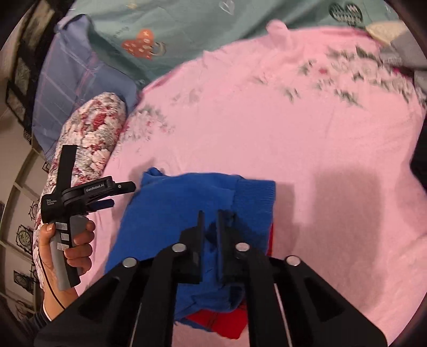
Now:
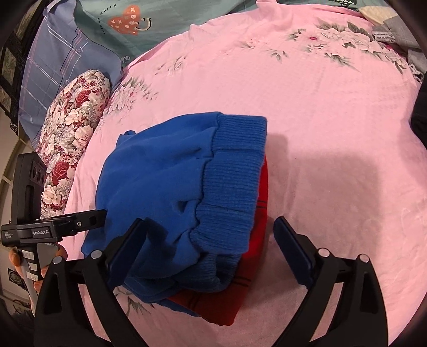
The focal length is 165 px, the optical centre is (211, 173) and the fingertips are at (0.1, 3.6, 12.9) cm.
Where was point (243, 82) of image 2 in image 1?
[257, 126]
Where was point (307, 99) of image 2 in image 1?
[317, 146]
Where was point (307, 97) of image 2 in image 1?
[316, 144]
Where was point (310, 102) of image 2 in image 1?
[319, 150]
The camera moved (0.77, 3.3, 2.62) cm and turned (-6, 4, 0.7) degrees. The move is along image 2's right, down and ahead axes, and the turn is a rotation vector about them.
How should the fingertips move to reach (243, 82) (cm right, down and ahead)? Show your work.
Match in image 1: (257, 126)
Lens distortion: too large to triangulate
Depth by eye ≈ 21.2 cm
Right of the camera ≈ 4.6 cm
Down from the camera ≈ -13.3 cm
Offset = (right, down, depth) − fingertips = (4.6, -13.3, 21.2) − (0.1, 3.6, 12.9) = (4.5, -16.9, 8.3) cm
Between the fingers? no
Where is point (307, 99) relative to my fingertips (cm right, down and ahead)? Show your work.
Match in image 1: (317, 146)
Lens distortion: too large to triangulate
Depth by eye ≈ 15.3 cm
Right of the camera ≈ 11.2 cm
Down from the camera ≈ -8.6 cm
Offset = (right, down, depth) − fingertips = (11.2, -8.6, 15.3) − (0.1, 3.6, 12.9) = (11.1, -12.2, 2.4) cm
Between the fingers? no
